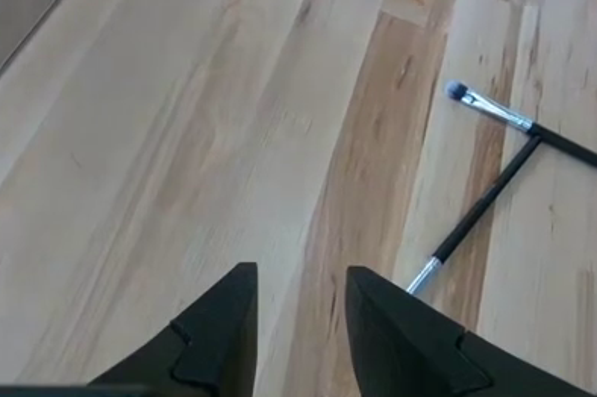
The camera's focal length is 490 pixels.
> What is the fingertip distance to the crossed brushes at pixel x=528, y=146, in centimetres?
21.5
